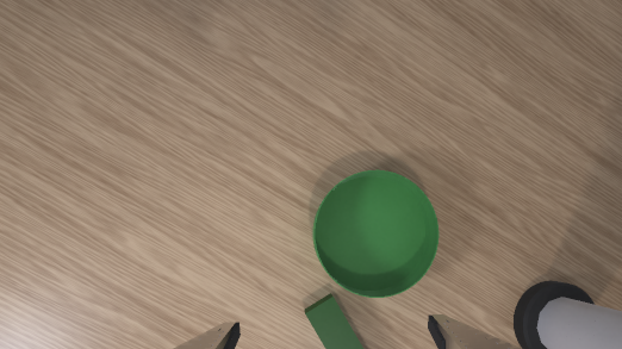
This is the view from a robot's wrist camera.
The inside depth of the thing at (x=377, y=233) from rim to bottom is 3.2 centimetres.
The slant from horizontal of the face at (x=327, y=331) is 0 deg.
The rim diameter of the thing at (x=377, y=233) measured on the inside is 12.0 centimetres.
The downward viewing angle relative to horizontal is 81 deg.
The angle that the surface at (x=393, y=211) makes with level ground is 0 deg.
